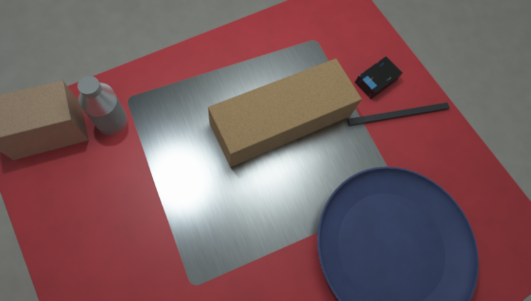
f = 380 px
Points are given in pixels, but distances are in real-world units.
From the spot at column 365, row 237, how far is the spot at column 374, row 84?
around 29 centimeters
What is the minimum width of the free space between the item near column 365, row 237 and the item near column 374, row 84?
around 15 centimeters
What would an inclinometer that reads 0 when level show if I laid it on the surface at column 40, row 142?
around 90 degrees
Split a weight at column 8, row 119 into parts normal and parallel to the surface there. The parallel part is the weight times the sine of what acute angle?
around 0 degrees
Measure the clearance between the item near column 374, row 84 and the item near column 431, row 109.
around 3 centimeters
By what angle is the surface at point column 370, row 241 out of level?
around 0 degrees
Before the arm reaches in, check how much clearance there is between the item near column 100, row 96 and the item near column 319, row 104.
around 14 centimeters
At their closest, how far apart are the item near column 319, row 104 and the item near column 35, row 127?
around 21 centimeters
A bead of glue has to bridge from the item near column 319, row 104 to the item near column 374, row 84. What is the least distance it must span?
around 5 centimeters
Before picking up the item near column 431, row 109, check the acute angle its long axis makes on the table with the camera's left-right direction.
around 13 degrees
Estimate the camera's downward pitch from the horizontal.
around 68 degrees
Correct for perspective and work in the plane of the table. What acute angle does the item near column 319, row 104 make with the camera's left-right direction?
around 26 degrees
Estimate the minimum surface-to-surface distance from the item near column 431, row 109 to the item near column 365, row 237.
around 10 centimeters
